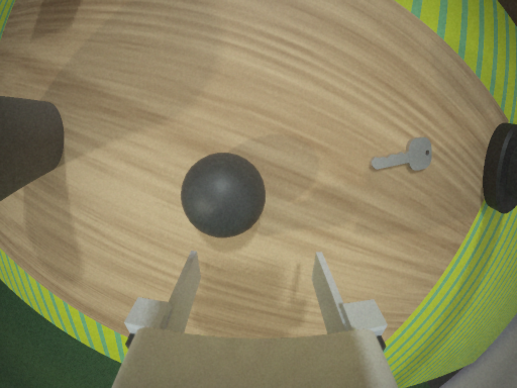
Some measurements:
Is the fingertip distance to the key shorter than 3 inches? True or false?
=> false
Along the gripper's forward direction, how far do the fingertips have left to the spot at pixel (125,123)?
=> approximately 1.4 inches
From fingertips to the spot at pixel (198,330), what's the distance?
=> approximately 4.9 inches
